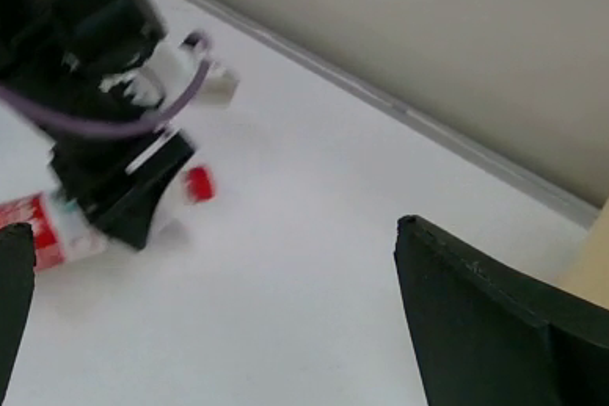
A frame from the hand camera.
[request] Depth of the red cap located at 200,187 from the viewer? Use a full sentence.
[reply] Looking through the camera, the red cap located at 200,187 is about 55.1 centimeters away.
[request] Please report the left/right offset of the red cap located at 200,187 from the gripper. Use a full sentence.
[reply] Lining my fingers up with the red cap located at 200,187 takes a sideways move of 2.6 centimeters left.
